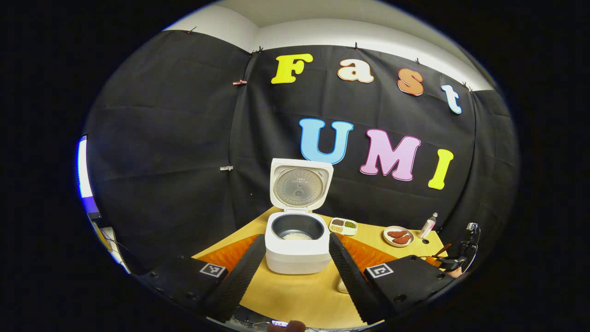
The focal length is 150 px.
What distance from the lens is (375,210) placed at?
0.822 metres

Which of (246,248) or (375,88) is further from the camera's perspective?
(375,88)

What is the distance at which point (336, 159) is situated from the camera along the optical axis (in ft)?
2.809

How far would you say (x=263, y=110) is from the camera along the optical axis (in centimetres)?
91.2

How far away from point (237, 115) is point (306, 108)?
0.506m

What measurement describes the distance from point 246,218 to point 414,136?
1415 mm

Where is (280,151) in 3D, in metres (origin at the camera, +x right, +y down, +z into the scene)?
(-0.103, -0.131, 0.950)

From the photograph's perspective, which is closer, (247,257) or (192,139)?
(247,257)

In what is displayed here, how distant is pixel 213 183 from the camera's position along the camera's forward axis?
0.928m

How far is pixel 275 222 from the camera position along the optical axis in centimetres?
56.4

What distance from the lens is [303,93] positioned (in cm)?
81.4

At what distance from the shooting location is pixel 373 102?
2.304ft

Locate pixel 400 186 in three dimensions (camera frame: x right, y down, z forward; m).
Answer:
(0.647, 0.122, 0.745)

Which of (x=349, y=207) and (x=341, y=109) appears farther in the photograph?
(x=349, y=207)

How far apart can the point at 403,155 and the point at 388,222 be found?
0.510 metres

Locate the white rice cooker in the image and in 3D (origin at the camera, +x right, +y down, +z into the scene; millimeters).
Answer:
(297,251), at (4, 260, 354)

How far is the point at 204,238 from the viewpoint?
2.809ft

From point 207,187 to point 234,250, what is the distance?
96.4 centimetres
